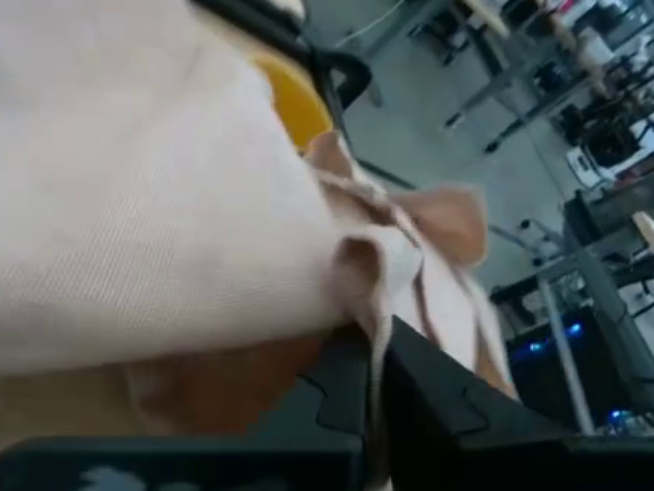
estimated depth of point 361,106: 2.729 m
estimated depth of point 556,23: 3.033 m
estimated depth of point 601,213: 2.940 m
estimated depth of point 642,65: 4.379 m
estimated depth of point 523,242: 3.301 m
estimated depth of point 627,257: 2.463 m
